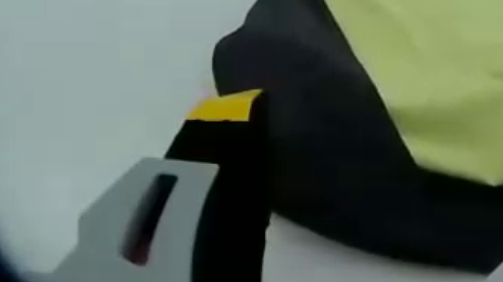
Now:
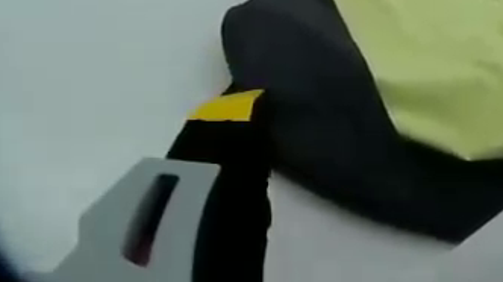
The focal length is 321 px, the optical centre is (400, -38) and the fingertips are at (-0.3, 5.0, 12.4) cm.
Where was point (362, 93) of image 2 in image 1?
[372, 119]
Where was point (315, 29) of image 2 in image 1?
[315, 49]
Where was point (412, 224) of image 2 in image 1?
[431, 259]
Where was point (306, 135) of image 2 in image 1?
[315, 177]
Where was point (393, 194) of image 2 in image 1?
[415, 233]
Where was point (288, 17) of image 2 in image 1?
[285, 37]
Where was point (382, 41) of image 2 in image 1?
[389, 57]
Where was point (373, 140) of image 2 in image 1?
[388, 173]
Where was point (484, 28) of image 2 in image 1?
[496, 31]
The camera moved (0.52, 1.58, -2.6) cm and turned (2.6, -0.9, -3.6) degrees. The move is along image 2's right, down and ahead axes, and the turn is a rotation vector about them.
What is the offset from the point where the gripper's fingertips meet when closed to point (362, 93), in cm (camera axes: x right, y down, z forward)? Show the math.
Match in image 1: (372, 119)
Lens distortion: too large to triangulate
Depth ~ 18.8 cm
Right of the camera ~ -2.4 cm
Down from the camera ~ 8.2 cm
From the fingertips = (right, down, depth) - fingertips = (-2.4, 8.2, 18.8) - (-0.3, 5.0, 12.4) = (-2.1, 3.2, 6.4) cm
Would the fingertips close on that exact spot? no
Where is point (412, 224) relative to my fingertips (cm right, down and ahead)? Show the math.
Match in image 1: (431, 259)
Lens distortion: too large to triangulate
Depth ~ 13.0 cm
Right of the camera ~ 0.6 cm
Down from the camera ~ 14.2 cm
From the fingertips = (right, down, depth) - fingertips = (0.6, 14.2, 13.0) - (-0.3, 5.0, 12.4) = (0.9, 9.2, 0.6) cm
Would the fingertips close on that exact spot? no
